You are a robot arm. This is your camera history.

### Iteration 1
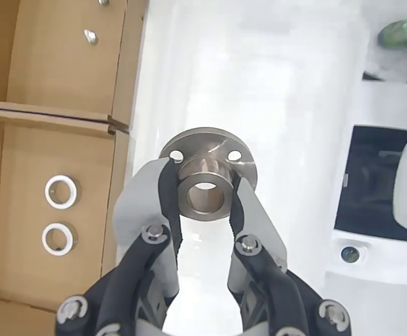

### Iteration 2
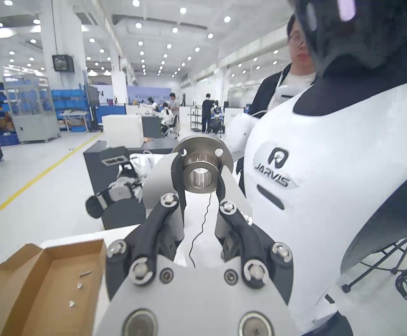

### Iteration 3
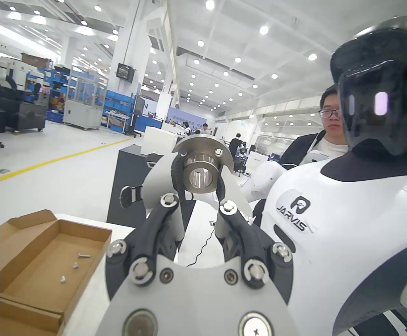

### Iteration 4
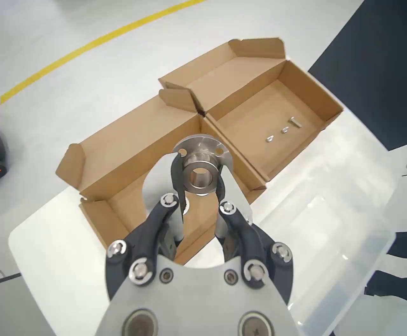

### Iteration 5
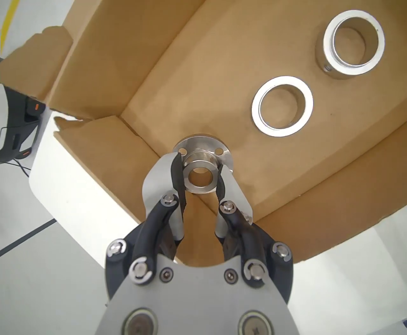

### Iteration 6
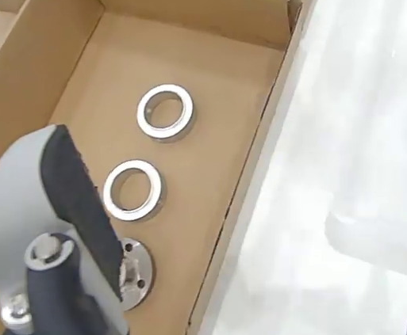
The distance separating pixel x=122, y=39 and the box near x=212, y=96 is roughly 11.5 centimeters.
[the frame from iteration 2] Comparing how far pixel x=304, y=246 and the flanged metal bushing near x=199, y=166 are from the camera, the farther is pixel x=304, y=246.
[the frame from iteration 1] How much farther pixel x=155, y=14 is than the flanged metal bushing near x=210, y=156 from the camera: 21.9 centimeters.
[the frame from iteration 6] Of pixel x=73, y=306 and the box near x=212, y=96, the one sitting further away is the box near x=212, y=96.
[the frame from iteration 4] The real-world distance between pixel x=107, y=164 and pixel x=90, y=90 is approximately 129.3 centimeters.
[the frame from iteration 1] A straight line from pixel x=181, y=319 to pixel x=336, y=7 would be 50.3 centimeters long.
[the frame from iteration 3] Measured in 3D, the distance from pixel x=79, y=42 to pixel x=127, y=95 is 341.8 centimeters.
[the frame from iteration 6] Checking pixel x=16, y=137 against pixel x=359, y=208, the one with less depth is pixel x=359, y=208.
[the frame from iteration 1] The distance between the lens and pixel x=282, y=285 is 7.3 centimeters.
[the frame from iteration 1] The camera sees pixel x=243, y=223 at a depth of 9.9 centimeters.
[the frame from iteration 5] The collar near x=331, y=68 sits 11.2 centimeters from the camera.
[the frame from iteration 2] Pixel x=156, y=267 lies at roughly 6.1 centimeters from the camera.
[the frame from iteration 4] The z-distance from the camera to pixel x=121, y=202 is 35.7 centimeters.
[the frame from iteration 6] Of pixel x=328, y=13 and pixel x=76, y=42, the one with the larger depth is pixel x=76, y=42.
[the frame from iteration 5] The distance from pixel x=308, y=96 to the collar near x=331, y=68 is 2.7 centimeters.
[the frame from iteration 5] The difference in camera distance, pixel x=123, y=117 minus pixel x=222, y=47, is 4.2 centimeters.
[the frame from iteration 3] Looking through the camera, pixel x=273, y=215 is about 32.2 centimeters away.
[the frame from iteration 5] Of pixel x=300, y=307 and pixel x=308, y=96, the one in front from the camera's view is pixel x=308, y=96.
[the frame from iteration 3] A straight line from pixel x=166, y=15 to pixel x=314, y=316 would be 686.7 centimeters long.
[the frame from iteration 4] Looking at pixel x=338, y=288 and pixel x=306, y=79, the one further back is pixel x=306, y=79.
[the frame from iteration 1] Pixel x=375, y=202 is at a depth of 70.7 centimeters.
